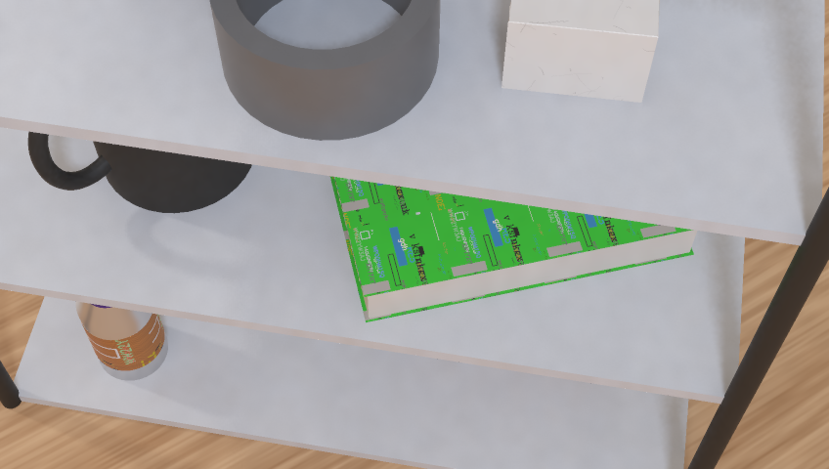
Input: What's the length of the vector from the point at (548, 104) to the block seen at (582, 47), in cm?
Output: About 3.5 cm.
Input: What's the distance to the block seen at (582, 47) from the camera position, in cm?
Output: About 54.0 cm.
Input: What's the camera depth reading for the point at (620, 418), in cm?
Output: About 83.3 cm.
